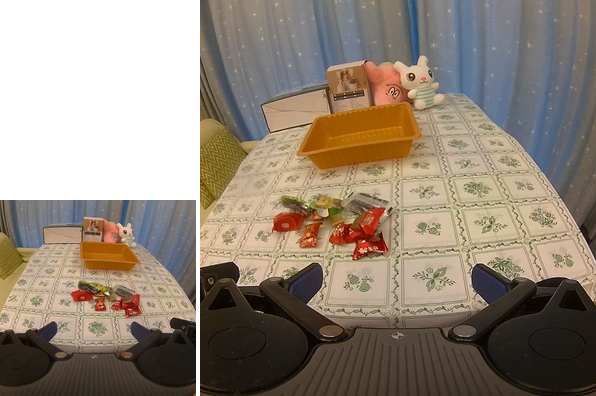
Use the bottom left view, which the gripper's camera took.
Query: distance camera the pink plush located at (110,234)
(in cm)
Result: 69.2
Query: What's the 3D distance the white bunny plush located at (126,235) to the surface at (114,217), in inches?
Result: 10.0
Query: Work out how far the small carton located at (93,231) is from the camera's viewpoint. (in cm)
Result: 66.2
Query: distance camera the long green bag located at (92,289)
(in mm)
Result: 372
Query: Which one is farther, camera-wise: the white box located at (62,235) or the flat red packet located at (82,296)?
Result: white box
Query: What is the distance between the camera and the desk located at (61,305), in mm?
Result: 339
